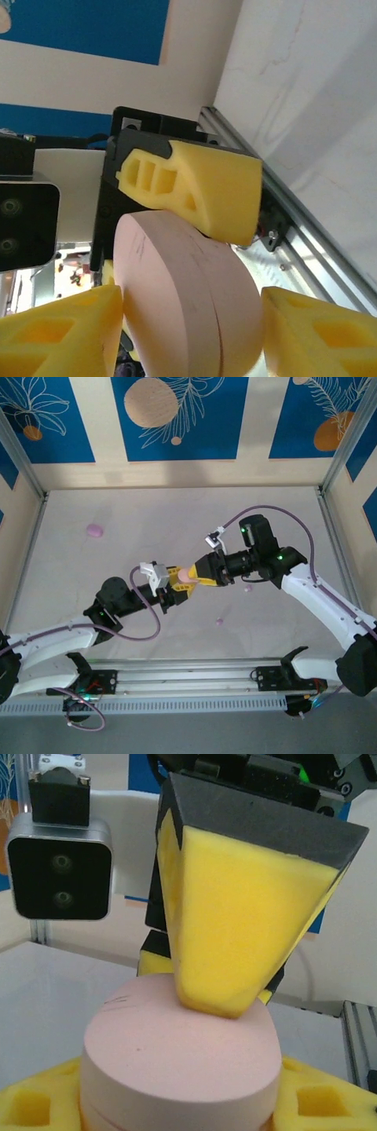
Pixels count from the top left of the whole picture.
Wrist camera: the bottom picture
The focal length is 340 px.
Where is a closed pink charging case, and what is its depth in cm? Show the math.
Location: (182, 1055)
Edge pixels: (81, 1063), (281, 1063)
Size in the image = 281 - 81 = 200 px
Physical size ≈ 3.5 cm
Distance from the camera = focal length * physical size / size in the image = 340 * 3.5 / 200 = 6.0 cm
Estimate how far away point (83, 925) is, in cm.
83.8
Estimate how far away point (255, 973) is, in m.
0.070
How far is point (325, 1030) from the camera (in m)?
0.570
